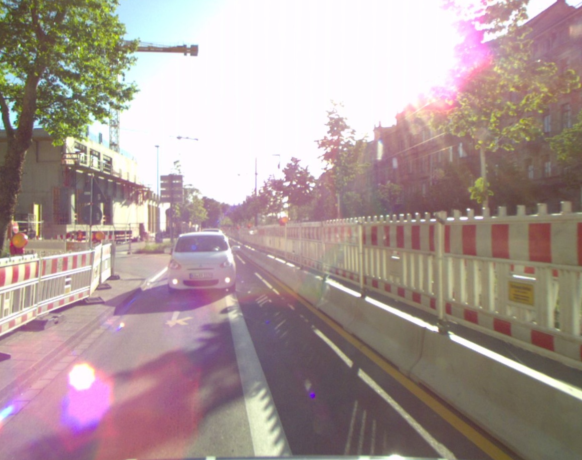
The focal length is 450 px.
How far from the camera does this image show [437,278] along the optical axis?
4.49 m

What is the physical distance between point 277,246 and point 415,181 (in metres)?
59.2

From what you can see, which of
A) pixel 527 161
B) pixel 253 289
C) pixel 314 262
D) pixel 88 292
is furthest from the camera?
pixel 527 161

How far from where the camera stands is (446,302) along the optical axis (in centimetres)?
433

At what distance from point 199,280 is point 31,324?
4.41 meters

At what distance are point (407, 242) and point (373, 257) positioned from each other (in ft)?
3.61

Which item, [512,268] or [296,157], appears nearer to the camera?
[512,268]

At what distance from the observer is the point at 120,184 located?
55.2 m

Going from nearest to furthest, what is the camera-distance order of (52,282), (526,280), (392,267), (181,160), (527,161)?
(526,280) < (392,267) < (52,282) < (181,160) < (527,161)

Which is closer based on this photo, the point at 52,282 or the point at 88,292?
the point at 52,282

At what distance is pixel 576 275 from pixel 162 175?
3360 cm

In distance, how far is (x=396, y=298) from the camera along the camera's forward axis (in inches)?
214

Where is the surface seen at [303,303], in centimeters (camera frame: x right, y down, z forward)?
(14, 151, 961)

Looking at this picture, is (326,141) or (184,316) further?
(326,141)

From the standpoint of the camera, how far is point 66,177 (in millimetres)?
39219

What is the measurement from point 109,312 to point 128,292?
107 inches

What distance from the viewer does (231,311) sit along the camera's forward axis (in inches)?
361

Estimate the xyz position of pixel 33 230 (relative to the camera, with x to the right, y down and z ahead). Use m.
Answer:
(-15.18, 0.05, 24.23)

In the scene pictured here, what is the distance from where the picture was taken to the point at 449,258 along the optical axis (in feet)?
13.9

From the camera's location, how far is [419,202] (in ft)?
194

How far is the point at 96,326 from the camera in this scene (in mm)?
7073

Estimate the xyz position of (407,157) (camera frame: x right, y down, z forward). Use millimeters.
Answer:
(16648, -11036, 73699)

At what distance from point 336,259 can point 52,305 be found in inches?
189
